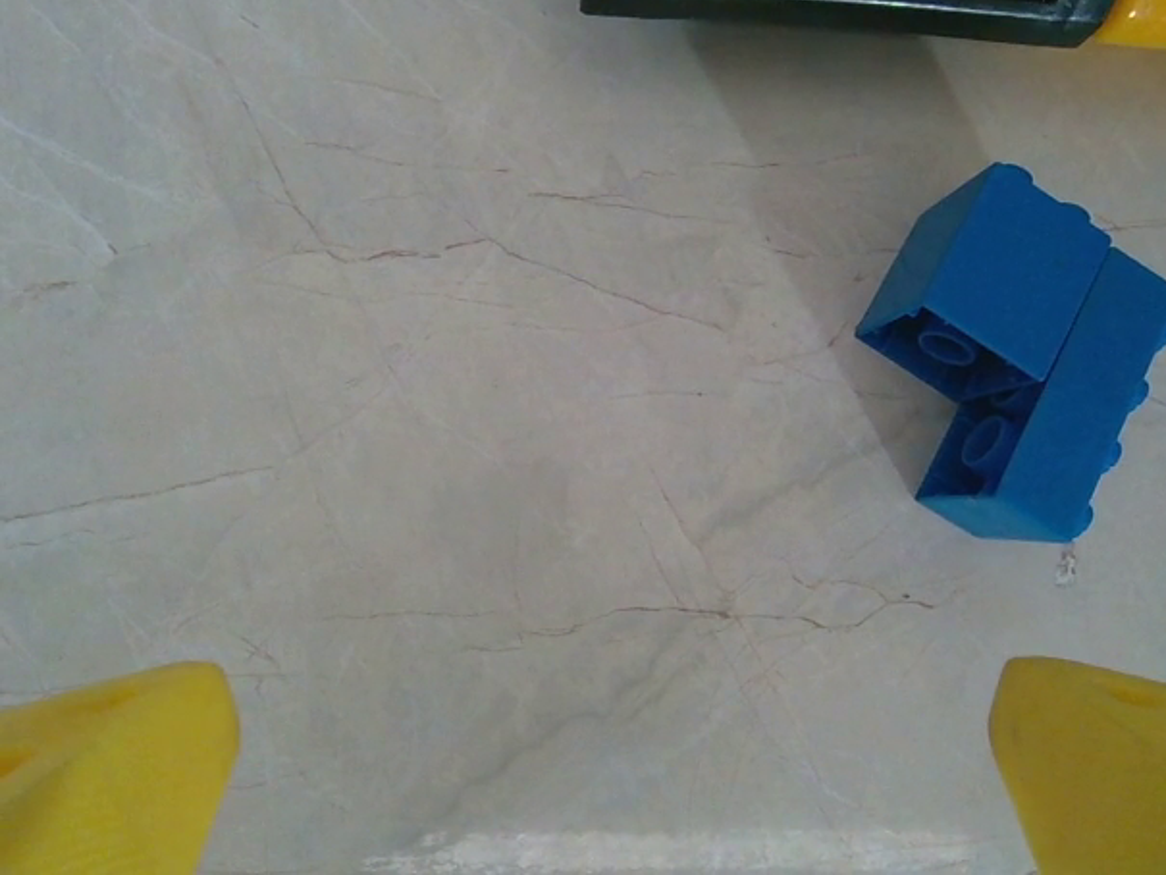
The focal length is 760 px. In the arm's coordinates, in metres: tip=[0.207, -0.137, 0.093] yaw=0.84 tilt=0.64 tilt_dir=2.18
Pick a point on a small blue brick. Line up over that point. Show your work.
Small blue brick: pixel (983, 291)
Where the gripper would land: (550, 628)
Offset right in the image ≈ 0.087 m
Offset up in the image ≈ 0.070 m
Image right, in the arm's axes = (cos(yaw), sin(yaw)) = (cos(0.84), sin(0.84)) = (0.667, 0.745)
Image up, in the arm's axes = (-sin(yaw), cos(yaw)) = (-0.745, 0.667)
Move = offset right * image right + offset up * image up = 0.087 * (0.667, 0.745) + 0.070 * (-0.745, 0.667) = (0.006, 0.112) m
Target = tip + move = (0.207, -0.137) + (0.006, 0.112) = (0.213, -0.025) m
Distance to move = sqrt(0.006^2 + 0.112^2) = 0.112 m
Lined up already (within 0.02 m)? 0.112 >= 0.02, so no
